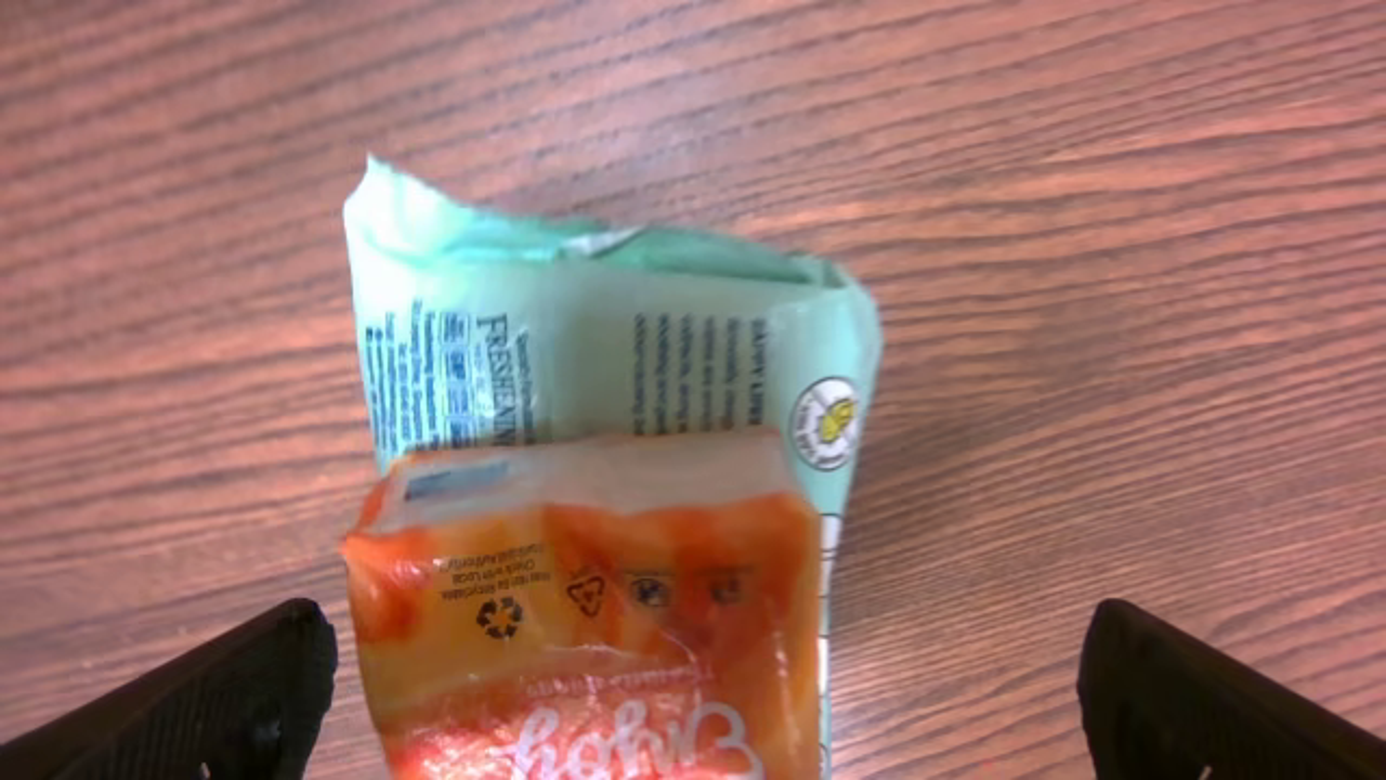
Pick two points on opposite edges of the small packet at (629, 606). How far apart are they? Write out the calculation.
Physical size ≈ 5.2 cm
Endpoints: (352, 609), (815, 605)
Apparent size = √((815 - 352)² + (609 - 605)²) = 463 px
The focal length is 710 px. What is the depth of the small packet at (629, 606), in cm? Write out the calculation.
Distance = focal length · physical size / apparent size = 710 · 5.2 / 463 = 8.0 cm
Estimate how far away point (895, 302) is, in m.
0.211
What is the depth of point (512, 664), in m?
0.077
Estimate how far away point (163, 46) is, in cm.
17.9
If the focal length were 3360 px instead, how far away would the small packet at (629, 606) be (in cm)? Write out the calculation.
Distance = focal length · physical size / apparent size = 3360 · 5.2 / 463 = 37.7 cm
